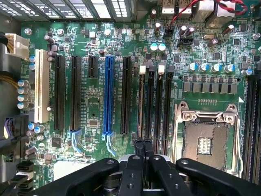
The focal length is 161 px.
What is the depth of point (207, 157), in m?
0.19
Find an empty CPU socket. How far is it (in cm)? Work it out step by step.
Position in the image: (206, 141)
Edge pixels: (176, 135), (239, 138)
Span in the image = √((239 − 176)² + (138 − 135)²) = 63 px
True span ≈ 7.1 cm
Distance = focal length × true span / span in the image = 161 × 7.1 / 63 = 18.1 cm
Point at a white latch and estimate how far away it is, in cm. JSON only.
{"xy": [142, 69], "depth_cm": 17.1}
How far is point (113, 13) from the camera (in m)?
0.17
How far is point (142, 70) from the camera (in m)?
0.17
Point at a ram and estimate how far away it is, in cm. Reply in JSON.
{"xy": [140, 107], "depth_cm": 18.8}
